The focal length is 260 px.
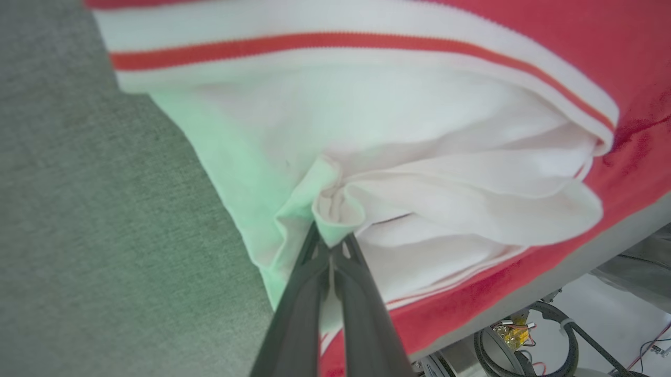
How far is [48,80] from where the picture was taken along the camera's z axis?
0.188 feet
